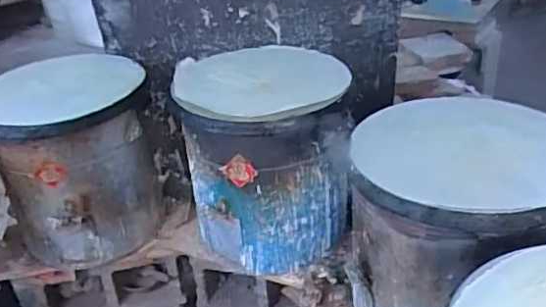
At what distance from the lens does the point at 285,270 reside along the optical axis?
4.362 ft

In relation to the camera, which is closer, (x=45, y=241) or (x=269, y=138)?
(x=269, y=138)

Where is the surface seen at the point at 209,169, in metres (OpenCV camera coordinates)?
(-0.137, 0.033, 1.242)

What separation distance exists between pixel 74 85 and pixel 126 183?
0.26m

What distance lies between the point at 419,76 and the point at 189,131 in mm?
1237

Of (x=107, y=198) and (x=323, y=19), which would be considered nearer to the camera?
(x=107, y=198)

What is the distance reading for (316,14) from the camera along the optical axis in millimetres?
1533

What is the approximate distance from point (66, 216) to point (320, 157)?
60.8 cm

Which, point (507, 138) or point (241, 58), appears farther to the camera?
point (241, 58)

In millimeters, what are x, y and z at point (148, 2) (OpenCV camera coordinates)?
(-327, -396, 1511)

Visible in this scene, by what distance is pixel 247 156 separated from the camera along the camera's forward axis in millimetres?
1173

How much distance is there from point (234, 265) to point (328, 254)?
0.742 feet

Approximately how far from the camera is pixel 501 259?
0.75 meters

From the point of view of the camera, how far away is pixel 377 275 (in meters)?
1.04

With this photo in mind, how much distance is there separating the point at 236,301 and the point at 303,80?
72.3cm

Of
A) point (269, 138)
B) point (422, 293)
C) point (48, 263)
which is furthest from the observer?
point (48, 263)

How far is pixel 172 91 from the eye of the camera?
1234mm

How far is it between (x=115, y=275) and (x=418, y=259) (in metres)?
0.98

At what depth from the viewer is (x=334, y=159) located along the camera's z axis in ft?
4.09

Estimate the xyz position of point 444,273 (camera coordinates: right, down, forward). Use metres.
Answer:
(0.276, 0.192, 0.937)

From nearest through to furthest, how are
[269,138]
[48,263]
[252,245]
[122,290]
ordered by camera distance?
[269,138] < [252,245] < [48,263] < [122,290]

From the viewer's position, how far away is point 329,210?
1.33 meters

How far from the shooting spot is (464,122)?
1093mm
